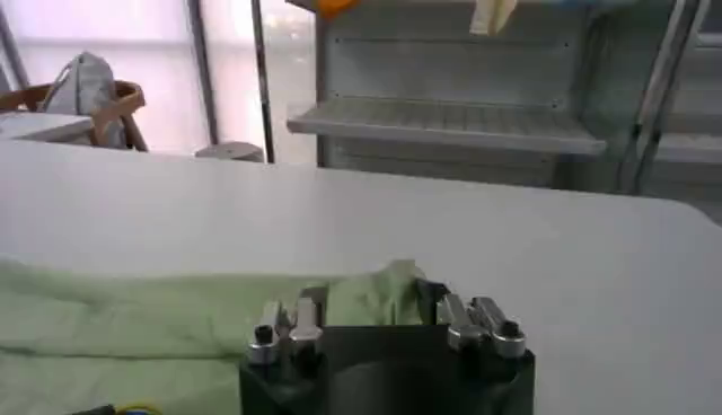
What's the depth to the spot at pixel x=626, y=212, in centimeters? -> About 47.1 cm.
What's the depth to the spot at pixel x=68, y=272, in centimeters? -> About 34.5 cm.
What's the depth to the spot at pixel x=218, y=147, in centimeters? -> About 175.2 cm.
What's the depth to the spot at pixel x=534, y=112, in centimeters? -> About 127.1 cm.
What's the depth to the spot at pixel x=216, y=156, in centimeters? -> About 163.2 cm.
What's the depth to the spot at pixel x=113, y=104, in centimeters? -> About 143.7 cm.
